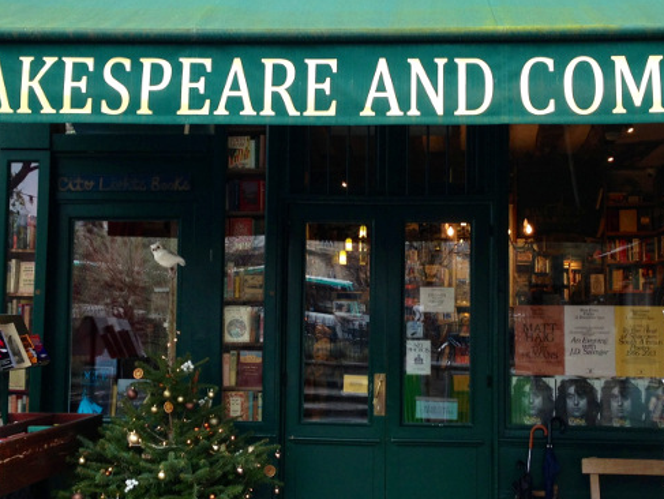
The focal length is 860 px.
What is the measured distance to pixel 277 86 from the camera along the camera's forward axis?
4.47 m

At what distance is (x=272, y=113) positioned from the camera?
4.47m

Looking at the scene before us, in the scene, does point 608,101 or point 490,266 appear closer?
point 608,101

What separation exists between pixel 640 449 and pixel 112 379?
12.8ft

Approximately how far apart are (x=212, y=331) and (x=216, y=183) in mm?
1110

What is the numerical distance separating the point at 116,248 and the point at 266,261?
1.18 metres

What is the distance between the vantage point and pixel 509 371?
6.26 metres

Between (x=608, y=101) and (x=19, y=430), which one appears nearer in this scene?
(x=608, y=101)

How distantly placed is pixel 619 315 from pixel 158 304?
11.2 feet

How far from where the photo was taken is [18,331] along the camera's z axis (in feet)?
19.0

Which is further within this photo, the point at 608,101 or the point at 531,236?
the point at 531,236

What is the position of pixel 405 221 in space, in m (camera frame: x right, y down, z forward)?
(0.55, -0.21, 6.44)

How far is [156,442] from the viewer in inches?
217

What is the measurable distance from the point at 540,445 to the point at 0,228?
428 centimetres

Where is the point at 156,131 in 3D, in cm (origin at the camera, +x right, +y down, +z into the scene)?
(-134, -90, 659)

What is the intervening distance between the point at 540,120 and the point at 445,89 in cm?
51

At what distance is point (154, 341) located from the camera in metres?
6.55

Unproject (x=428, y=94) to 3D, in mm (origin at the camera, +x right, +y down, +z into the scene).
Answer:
(495, -790, 4388)

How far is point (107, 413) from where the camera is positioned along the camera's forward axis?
258 inches

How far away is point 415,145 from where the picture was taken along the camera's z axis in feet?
21.3

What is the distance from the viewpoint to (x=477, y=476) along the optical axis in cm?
621
